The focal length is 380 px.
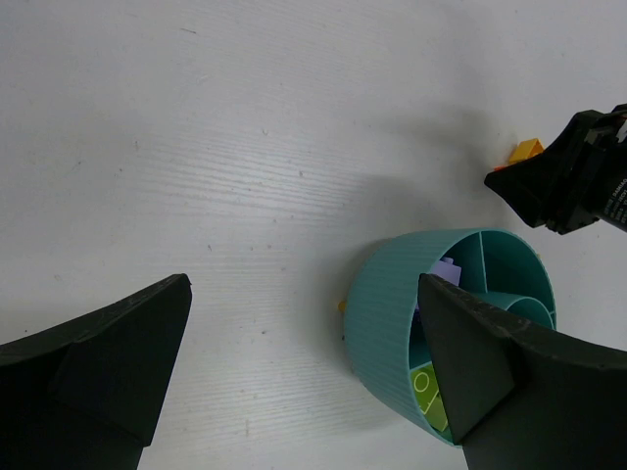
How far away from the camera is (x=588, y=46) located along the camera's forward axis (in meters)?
0.486

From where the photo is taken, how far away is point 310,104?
29.9 centimetres

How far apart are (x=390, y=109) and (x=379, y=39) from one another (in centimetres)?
6.0

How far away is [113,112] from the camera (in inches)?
9.28

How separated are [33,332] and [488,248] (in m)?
0.302

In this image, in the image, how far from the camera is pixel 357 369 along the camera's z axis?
27.9cm

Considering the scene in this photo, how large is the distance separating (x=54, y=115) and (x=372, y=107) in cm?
23.1

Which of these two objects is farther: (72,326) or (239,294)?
(239,294)

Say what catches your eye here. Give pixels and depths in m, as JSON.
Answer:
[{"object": "dish wall", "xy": [392, 313], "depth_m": 0.233}]

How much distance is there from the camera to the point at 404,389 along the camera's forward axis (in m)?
0.226

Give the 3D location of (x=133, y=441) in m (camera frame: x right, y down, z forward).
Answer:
(-0.051, 0.056, 0.106)

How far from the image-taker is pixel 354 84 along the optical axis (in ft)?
1.046

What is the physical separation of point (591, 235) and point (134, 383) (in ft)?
1.824

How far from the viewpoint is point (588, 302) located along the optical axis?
1.585 ft

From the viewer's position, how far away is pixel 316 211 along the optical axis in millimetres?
302

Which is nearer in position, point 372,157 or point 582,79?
point 372,157

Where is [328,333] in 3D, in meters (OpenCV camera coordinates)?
(0.010, 0.074, 0.306)

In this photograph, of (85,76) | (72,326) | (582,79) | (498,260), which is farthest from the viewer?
(582,79)
